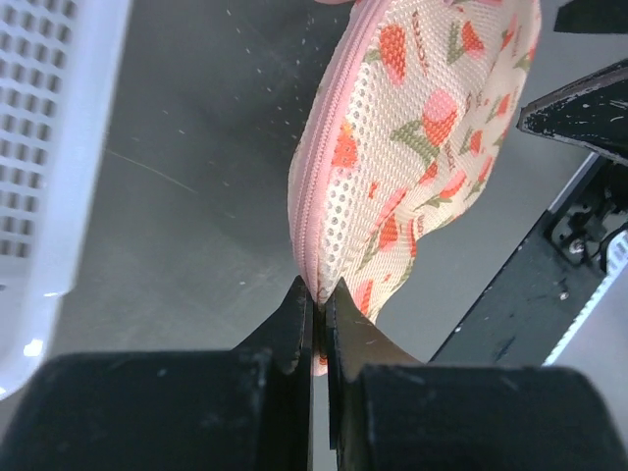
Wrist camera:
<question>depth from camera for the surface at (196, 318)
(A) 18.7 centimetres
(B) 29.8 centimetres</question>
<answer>B</answer>
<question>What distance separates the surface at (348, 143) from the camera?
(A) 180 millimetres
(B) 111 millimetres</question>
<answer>B</answer>
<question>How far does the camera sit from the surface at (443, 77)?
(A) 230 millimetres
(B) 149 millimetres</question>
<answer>B</answer>
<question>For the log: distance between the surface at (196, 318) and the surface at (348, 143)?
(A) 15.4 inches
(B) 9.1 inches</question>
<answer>B</answer>
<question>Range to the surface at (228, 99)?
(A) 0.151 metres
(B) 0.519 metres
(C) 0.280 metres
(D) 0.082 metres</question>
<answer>C</answer>
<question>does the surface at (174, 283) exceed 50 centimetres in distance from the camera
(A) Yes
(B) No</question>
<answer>B</answer>
